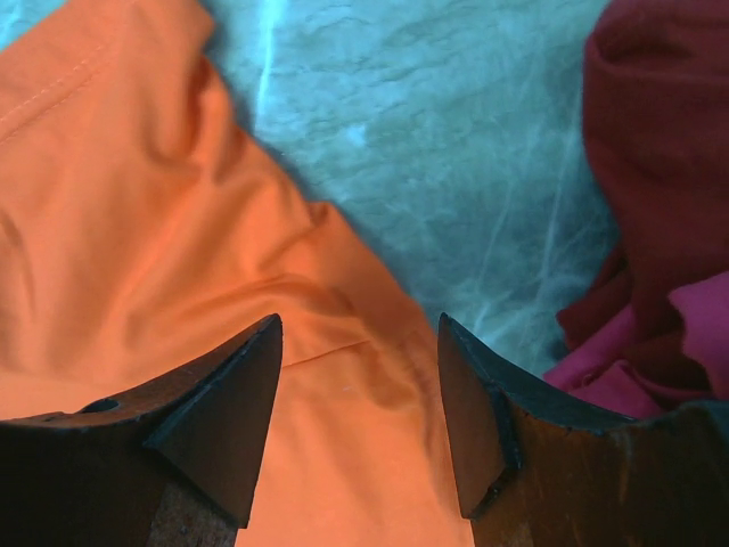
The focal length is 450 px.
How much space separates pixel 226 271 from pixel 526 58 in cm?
13.5

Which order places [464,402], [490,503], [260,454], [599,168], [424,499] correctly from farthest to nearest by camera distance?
[424,499] > [599,168] > [260,454] > [464,402] > [490,503]

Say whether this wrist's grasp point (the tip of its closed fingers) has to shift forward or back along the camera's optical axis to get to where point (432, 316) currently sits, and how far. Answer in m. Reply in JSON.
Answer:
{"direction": "forward", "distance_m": 0.033}

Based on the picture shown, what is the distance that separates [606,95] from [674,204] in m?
0.042

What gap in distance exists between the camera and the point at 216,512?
0.091 meters

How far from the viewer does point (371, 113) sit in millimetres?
160

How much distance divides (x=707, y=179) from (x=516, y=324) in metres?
0.081

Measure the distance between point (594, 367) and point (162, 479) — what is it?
0.463 ft

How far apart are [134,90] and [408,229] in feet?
0.359

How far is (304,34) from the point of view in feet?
0.503

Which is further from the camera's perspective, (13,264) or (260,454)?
(13,264)

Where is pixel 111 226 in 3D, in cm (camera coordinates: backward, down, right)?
(-17.2, -1.7, -10.2)

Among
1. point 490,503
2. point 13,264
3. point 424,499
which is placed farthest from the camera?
point 424,499

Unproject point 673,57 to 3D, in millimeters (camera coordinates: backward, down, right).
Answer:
(-145, -70, 98)

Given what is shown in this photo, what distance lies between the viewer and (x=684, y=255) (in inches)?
5.47

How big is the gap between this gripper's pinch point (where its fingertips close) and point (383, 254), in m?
0.037

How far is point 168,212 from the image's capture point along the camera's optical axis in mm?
169

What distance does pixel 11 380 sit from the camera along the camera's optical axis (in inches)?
7.58

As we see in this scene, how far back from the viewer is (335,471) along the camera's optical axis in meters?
0.203

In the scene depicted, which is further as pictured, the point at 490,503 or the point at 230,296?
the point at 230,296

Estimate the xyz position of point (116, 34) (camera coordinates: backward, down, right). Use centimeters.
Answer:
(-15.2, -8.1, -8.8)

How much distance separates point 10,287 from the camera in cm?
18.1

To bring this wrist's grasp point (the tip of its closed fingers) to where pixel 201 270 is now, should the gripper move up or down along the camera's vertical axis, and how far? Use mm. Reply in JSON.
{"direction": "up", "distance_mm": 19}

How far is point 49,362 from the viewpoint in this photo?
0.623 ft

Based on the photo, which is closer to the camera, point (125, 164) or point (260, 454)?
point (260, 454)

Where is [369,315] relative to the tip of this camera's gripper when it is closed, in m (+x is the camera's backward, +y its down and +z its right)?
(-0.029, -0.001, 0.004)

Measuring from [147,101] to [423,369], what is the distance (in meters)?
0.146
